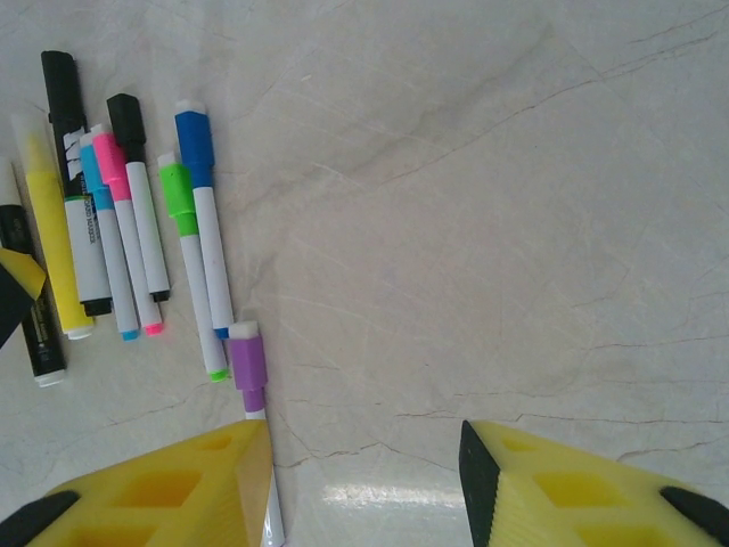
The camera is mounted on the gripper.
Query: Which direction of camera yaw, left or right, would take the purple cap near [244, 342] farther from the middle of the image?
[A] left
[B] right
Result: B
Query: With pixel x growing to the right, is the gripper's x-coordinate larger or smaller than the pale translucent cap near [29, 128]'s in the camera image?
[A] smaller
[B] larger
Result: B
Query: If a sheet slid horizontally across the camera's lens and covered the pale translucent cap near [29, 128] before the purple cap near [244, 342], which side did it come in from, right or left?
[A] left
[B] right
Result: A
